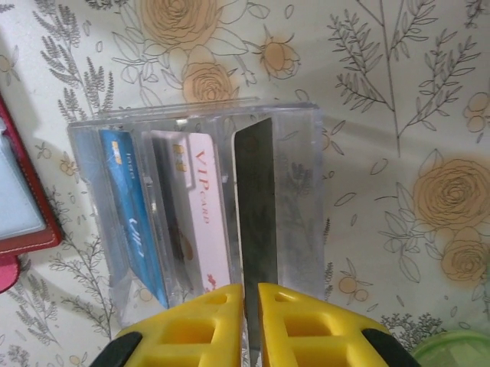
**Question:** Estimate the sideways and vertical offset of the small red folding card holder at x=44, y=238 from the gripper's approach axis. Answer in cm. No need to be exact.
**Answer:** It's 13 centimeters left and 4 centimeters down.

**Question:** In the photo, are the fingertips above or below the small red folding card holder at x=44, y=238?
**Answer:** The fingertips appear below the small red folding card holder at x=44, y=238 in the photo.

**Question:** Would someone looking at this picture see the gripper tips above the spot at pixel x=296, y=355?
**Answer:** Yes.

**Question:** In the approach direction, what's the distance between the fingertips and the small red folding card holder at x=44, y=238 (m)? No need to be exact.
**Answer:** That'd be 0.09 meters.

